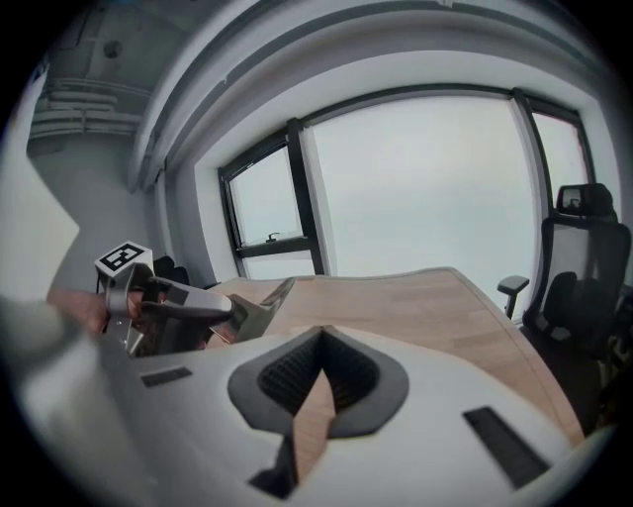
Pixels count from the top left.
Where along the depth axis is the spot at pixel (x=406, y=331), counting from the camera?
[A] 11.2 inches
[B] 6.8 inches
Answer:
A
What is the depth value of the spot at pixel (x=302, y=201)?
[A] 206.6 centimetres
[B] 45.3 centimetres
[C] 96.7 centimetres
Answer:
C
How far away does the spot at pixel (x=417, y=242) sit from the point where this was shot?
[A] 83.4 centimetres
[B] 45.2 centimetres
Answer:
A
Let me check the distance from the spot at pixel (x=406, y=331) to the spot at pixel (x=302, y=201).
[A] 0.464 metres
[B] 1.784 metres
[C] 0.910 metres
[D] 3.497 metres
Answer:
C
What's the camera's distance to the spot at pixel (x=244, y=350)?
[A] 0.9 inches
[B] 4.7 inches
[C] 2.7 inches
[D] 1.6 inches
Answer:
C
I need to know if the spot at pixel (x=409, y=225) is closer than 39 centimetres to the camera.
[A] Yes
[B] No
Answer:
B
